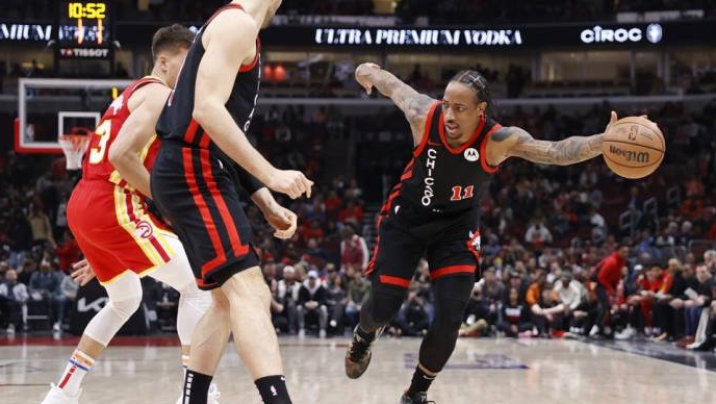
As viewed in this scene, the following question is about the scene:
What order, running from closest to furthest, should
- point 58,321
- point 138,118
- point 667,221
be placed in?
point 138,118, point 58,321, point 667,221

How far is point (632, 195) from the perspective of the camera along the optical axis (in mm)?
25888

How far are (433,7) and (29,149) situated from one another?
19053mm

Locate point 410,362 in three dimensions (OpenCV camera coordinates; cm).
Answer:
(56, 170, 1080)

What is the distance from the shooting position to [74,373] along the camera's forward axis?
5.51 metres

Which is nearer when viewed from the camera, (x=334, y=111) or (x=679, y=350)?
(x=679, y=350)

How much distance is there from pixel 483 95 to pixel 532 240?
18.8 meters

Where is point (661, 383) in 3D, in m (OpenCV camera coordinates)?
(2.43, 1.46, 8.16)

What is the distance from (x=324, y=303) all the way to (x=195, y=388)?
13931mm

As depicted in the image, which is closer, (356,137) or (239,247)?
(239,247)

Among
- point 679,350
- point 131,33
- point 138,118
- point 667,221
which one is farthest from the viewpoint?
point 131,33

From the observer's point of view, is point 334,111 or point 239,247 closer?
point 239,247

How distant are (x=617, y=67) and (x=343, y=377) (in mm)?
28349

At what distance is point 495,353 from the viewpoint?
494 inches

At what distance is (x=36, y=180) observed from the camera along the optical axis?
27704 millimetres

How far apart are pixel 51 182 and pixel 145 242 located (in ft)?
69.2

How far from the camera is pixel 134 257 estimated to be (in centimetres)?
556

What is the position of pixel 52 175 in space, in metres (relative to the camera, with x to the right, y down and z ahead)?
(-7.85, -0.68, 26.25)

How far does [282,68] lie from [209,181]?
102 feet

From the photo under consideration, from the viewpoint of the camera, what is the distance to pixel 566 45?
104ft

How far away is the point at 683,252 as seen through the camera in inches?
782

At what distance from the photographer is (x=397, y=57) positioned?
35.4 metres

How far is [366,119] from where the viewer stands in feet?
107
